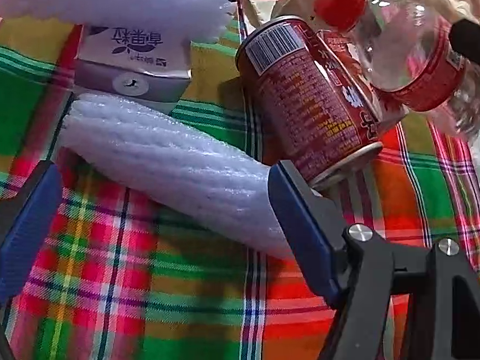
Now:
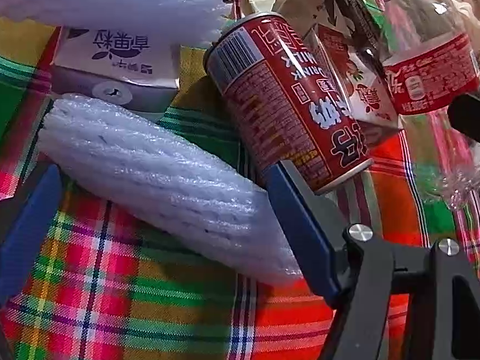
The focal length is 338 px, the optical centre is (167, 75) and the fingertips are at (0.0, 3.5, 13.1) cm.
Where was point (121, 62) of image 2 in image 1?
[138, 55]
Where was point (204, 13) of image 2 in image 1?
[212, 11]
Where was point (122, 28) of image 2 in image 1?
[137, 25]
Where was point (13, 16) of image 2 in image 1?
[38, 14]
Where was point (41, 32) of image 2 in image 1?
[61, 31]
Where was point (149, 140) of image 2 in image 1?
[160, 134]
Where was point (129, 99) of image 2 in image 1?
[145, 90]
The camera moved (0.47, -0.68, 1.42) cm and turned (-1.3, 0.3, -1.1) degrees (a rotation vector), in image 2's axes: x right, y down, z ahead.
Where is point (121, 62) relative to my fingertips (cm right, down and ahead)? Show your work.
In image 1: (138, 55)
Lens distortion: small
Corrected for the turn = (138, 55) rotated by (1.3, -0.3, 1.1) degrees = (137, 47)
Shift in x = 137 − 121 = 16 px
Pixels from centre = 137 − 167 = -30 px
Depth = (focal length × move right − pixels from centre × move ahead) / shift = (338 × 0.47 − (-30) × 1.42) / 16 = (158.86 − (-42.6)) / 16 = 201.46 / 16 = 12.6 cm
Right of the camera = (x − centre x) × depth / focal length = (121 − 167) × 12.6 / 338 = -1.7 cm
Down from the camera = (y − centre y) × depth / focal length = (62 − 75) × 12.6 / 338 = -0.5 cm
Offset = (right, down, depth) − fingertips = (-1.7, -0.5, 12.6) − (0.0, 3.5, 13.1) = (-1.7, -4.0, -0.5) cm
Is that point where the fingertips would close? no
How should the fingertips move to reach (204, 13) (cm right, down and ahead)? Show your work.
In image 1: (212, 11)
Lens distortion: small
Corrected for the turn = (212, 11) rotated by (1.3, -0.3, 1.1) degrees = (212, 4)
Shift in y = 4 − 13 = -9 px, too small to triangulate
Estimated depth ≈ 12.6 cm
Right of the camera = (x − centre x) × depth / focal length = (204 − 167) × 12.6 / 338 = 1.4 cm
Down from the camera = (y − centre y) × depth / focal length = (13 − 75) × 12.6 / 338 = -2.3 cm
Offset = (right, down, depth) − fingertips = (1.4, -2.3, 12.6) − (0.0, 3.5, 13.1) = (1.4, -5.8, -0.5) cm
Is that point where the fingertips would close? no
